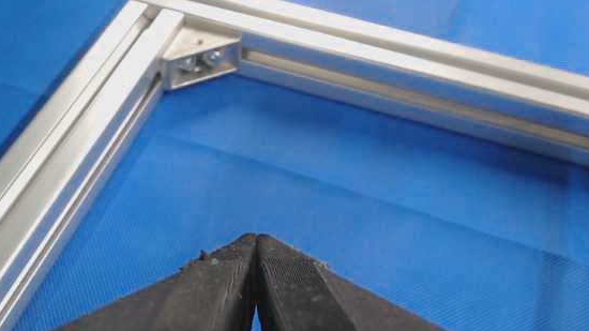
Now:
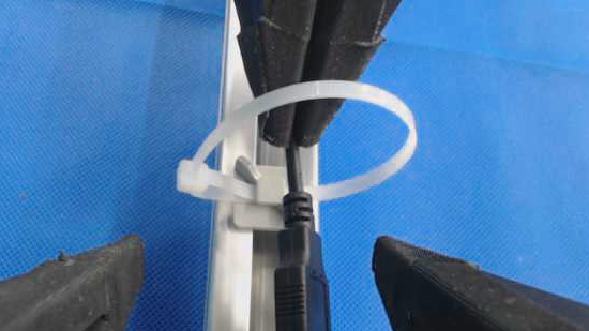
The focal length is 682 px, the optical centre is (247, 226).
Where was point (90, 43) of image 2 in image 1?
[549, 299]
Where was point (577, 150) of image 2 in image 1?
out of view
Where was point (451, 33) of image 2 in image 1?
out of view
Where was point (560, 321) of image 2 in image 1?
on the gripper
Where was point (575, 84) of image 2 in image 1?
out of view
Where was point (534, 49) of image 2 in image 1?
out of view
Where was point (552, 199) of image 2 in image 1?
out of view
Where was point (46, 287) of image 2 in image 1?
on the gripper
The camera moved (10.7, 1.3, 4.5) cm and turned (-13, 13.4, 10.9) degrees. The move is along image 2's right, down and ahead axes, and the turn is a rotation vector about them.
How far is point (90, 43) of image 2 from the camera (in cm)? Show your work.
Same point in image 1: (549, 299)
Lens distortion: small
Corrected for the turn = (549, 299) rotated by (13, -13.4, -10.9) degrees = (369, 104)
Shift in x = 369 − 90 = 279 px
Pixels from centre = 369 − 247 = 122 px
Depth = (focal length × move right − pixels from centre × move ahead) / shift = (682 × 10.7 − 122 × 4.5) / 279 = (7297.4 − 549) / 279 = 6748.4 / 279 = 24.2 cm
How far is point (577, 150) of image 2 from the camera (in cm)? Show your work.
Same point in image 1: out of view, so can't triangulate
Estimated depth ≈ 25.3 cm
